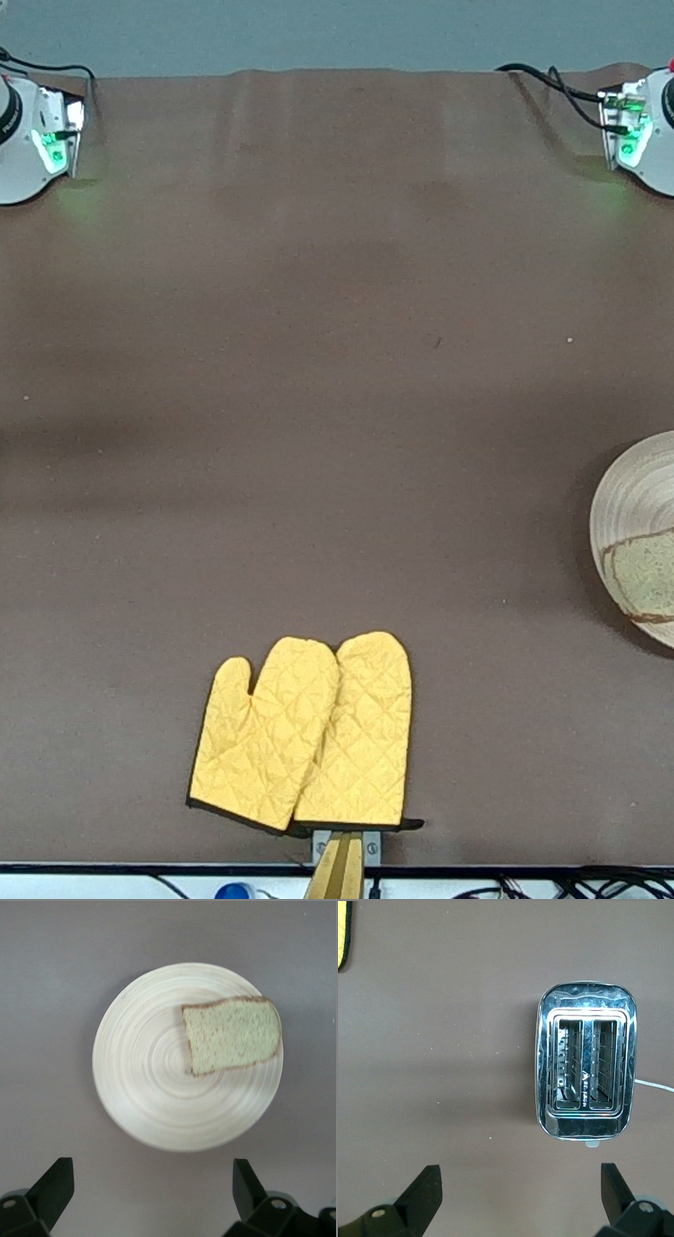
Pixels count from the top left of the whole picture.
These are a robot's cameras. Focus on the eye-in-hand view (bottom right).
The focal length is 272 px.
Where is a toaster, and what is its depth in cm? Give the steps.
Pixel: (587, 1069)
Edges: (582, 1140), (588, 981)
Apparent size = √((588 − 582)² + (1140 − 981)²) = 159 px
Actual size ≈ 24.5 cm
Distance = focal length × actual size ÷ apparent size = 272 × 24.5 ÷ 159 = 41.9 cm
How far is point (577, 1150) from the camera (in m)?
0.623
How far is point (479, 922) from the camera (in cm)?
55.3
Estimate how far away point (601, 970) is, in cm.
56.7
